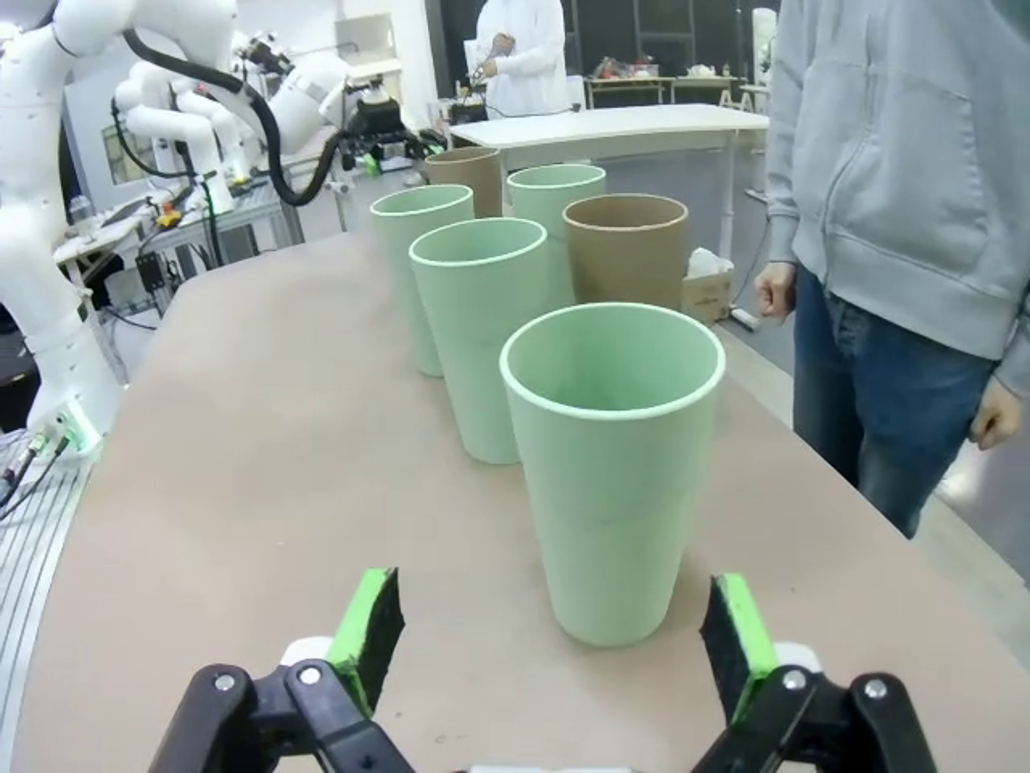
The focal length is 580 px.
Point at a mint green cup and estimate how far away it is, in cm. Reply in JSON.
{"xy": [613, 382], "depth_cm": 27.0}
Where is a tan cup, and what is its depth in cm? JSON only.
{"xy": [628, 240], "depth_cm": 34.8}
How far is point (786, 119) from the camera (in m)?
0.657
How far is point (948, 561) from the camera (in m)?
1.260
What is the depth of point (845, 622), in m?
0.272
